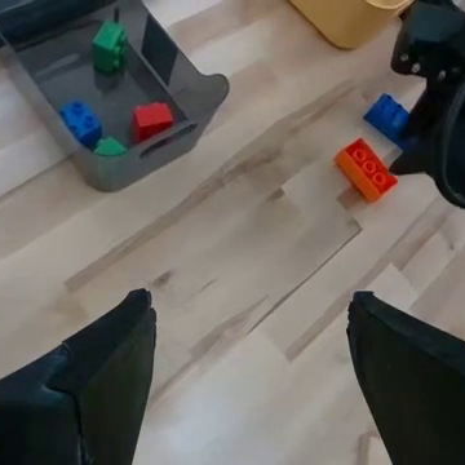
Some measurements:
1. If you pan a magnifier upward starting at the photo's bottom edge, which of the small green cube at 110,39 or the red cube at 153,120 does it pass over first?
the red cube
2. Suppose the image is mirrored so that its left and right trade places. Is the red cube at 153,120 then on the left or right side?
right
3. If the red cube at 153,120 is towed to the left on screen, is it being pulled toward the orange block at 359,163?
no
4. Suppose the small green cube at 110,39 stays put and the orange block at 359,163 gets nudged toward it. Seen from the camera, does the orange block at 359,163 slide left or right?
left
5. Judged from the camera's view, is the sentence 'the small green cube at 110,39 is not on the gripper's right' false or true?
true
